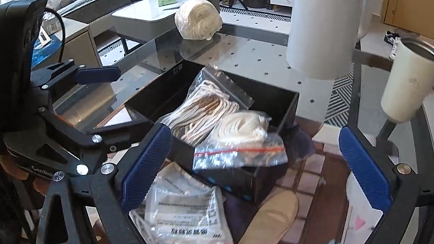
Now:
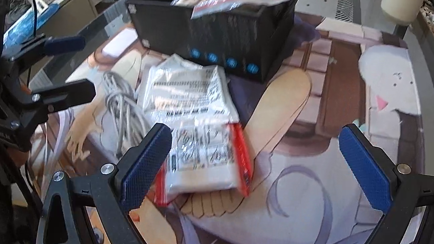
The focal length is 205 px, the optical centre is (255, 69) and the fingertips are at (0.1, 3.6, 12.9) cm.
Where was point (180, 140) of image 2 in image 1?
out of view
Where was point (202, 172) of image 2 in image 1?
out of view
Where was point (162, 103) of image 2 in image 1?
[166, 221]
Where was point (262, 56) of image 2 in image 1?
[256, 187]
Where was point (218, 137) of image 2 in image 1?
out of view
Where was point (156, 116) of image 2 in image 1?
[162, 232]
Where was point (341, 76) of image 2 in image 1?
[328, 197]
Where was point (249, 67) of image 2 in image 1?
[244, 196]
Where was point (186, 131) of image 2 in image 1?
out of view
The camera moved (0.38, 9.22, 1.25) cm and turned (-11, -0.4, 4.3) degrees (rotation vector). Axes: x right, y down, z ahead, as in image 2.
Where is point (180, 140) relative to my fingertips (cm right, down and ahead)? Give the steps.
Same point in image 1: out of view, so can't triangulate
Depth by eye: about 12.7 cm
Right of the camera: about -5.1 cm
Down from the camera: about 4.9 cm
From the fingertips = (right, down, depth) - fingertips = (-5.1, 4.9, 12.7) - (0.1, 3.6, 12.9) = (-5.2, 1.3, -0.2) cm
Between the fingers? no
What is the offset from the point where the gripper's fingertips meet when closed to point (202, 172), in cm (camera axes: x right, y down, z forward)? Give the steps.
Same point in image 1: out of view, so can't triangulate
Depth by eye: about 11.2 cm
Right of the camera: about -3.3 cm
Down from the camera: about 6.4 cm
From the fingertips = (right, down, depth) - fingertips = (-3.3, 6.4, 11.2) - (0.1, 3.6, 12.9) = (-3.4, 2.8, -1.7) cm
Between the fingers? no
